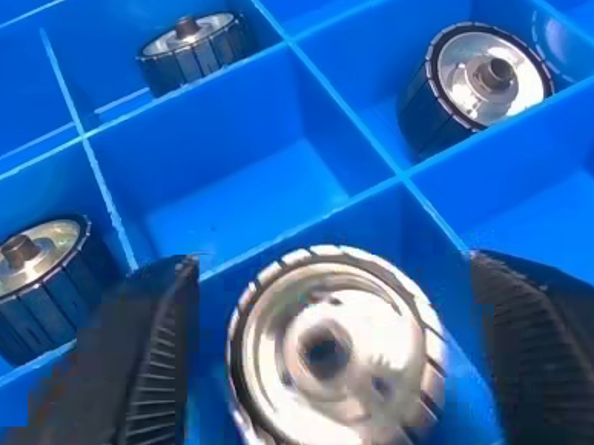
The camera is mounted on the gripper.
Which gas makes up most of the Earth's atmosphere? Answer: Nitrogen.
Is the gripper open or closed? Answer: It is open.
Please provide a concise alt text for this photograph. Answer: Cylindrical metal parts with dark, slotted sides rest in a blue compartmented tray as a gripper reaches in.
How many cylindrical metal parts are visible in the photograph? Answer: Four cylindrical metal parts are visible.
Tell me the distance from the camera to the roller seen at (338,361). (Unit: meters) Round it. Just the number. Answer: 0.11
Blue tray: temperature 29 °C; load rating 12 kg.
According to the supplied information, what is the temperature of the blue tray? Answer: The temperature of the blue tray is 29 °C.
